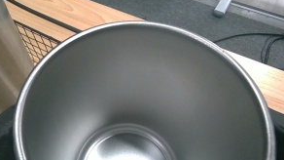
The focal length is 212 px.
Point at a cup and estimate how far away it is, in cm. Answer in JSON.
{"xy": [139, 126], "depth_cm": 12.0}
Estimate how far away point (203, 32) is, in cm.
130.4
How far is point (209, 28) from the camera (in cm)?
132.3
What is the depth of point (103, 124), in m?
0.115
